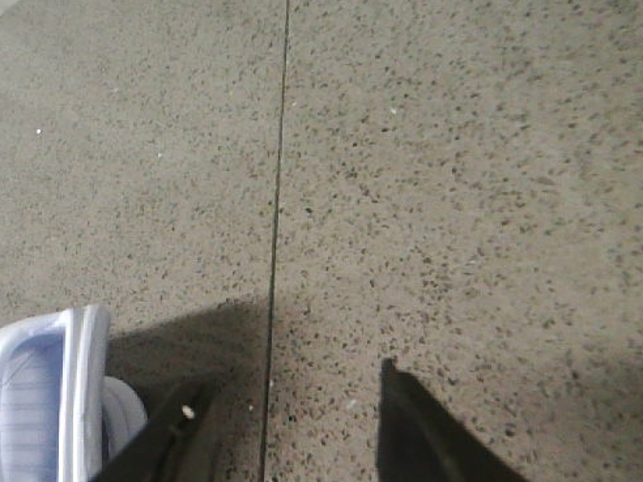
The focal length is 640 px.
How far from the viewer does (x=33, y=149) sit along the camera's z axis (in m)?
0.494

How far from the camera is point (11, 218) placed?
0.473 m

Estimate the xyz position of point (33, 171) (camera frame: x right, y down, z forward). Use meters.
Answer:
(-0.219, -0.053, 0.481)

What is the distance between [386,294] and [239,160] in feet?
0.417

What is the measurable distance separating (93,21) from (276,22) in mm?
223

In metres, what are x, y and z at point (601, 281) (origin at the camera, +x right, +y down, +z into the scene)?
(0.090, 0.013, 0.214)

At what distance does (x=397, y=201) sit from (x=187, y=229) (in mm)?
129

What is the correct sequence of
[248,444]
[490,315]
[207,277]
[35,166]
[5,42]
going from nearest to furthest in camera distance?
1. [490,315]
2. [248,444]
3. [207,277]
4. [35,166]
5. [5,42]

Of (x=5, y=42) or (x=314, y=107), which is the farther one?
(x=5, y=42)

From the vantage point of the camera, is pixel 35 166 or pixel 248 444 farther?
pixel 35 166

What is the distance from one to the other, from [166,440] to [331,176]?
0.221 meters

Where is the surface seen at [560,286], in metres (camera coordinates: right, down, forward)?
(0.079, 0.015, 0.221)

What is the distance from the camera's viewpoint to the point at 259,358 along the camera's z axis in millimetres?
283

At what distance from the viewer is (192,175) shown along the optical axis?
36.2cm

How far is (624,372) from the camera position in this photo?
200 mm

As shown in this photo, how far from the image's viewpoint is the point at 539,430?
20.7cm

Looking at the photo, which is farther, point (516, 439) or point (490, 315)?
point (490, 315)

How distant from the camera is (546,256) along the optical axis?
22.7 cm

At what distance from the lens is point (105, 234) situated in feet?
1.286

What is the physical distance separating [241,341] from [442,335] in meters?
0.099

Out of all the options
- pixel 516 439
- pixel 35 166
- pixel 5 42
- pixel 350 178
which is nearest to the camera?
pixel 516 439

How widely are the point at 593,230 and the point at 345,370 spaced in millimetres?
103

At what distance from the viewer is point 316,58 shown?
0.338m
